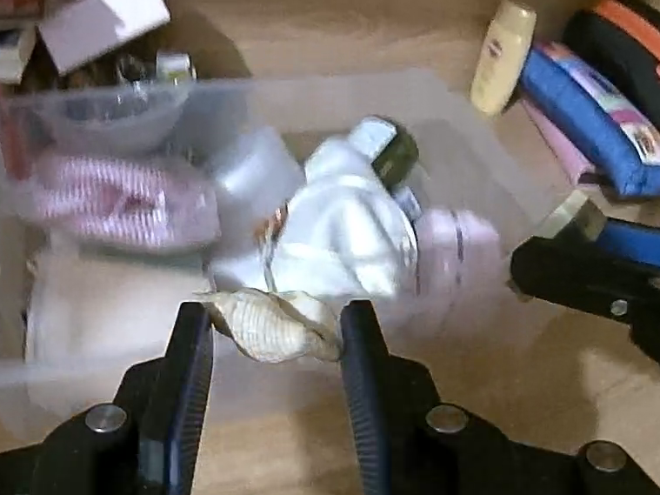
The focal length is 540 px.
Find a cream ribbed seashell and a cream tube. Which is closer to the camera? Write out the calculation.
Cream ribbed seashell: at (271, 327), depth ≈ 11.7 cm
Cream tube: at (513, 29), depth ≈ 39.3 cm
Depths: 11.7 < 39.3
Closer to the camera: cream ribbed seashell
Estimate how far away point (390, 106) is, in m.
0.33
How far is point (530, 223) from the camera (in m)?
0.24
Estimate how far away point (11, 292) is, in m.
0.22
